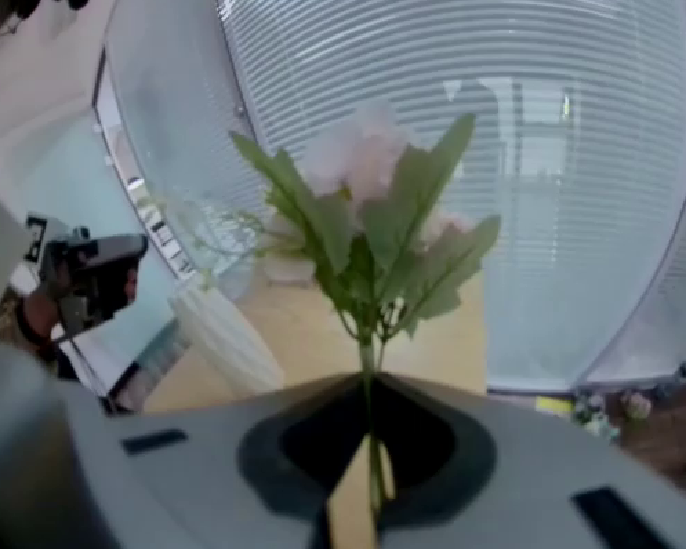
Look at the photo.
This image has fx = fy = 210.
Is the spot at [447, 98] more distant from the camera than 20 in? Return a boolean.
false
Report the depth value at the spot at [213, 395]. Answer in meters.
roughly 0.315 m
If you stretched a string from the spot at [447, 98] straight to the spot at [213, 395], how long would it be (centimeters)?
roughly 68.2 cm
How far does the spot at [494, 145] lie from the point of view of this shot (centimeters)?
roughly 28.9 cm
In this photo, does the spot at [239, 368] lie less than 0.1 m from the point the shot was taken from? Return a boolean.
false
